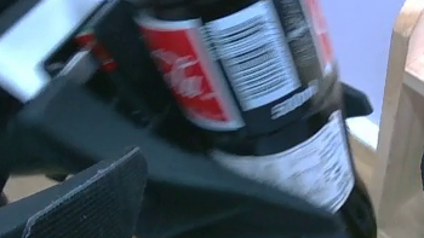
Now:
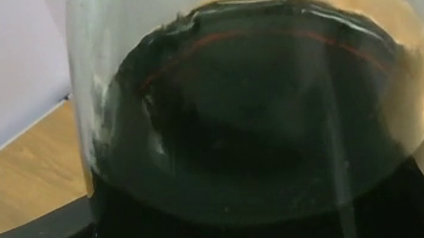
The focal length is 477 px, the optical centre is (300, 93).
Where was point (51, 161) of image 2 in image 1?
hidden
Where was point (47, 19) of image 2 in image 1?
out of view
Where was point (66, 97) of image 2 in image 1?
hidden
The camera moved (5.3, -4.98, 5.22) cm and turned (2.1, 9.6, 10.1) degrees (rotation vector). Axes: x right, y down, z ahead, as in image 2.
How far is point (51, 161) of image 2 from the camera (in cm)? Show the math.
In image 1: hidden, so can't triangulate
Depth ≈ 84.1 cm
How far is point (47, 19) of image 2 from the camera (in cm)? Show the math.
In image 1: out of view, so can't triangulate
Depth ≈ 91.8 cm
